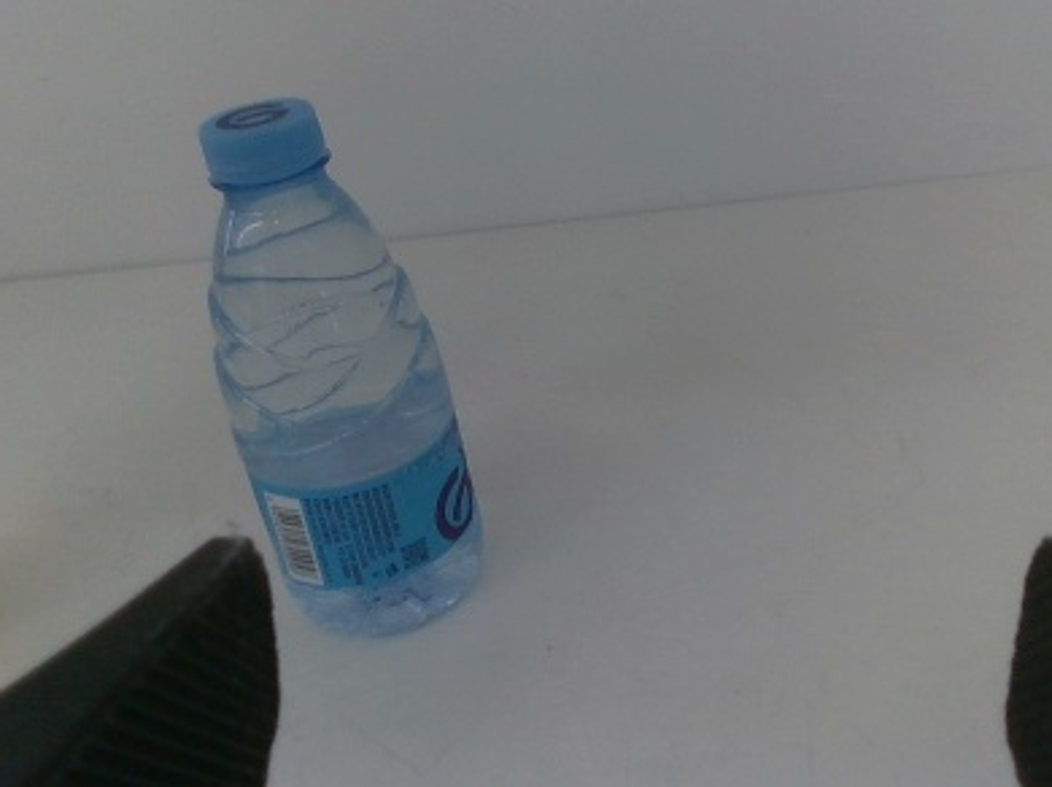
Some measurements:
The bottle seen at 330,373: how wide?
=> 6.2 cm
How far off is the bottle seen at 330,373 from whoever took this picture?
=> 34.1 cm
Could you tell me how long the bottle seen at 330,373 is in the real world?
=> 16.6 cm
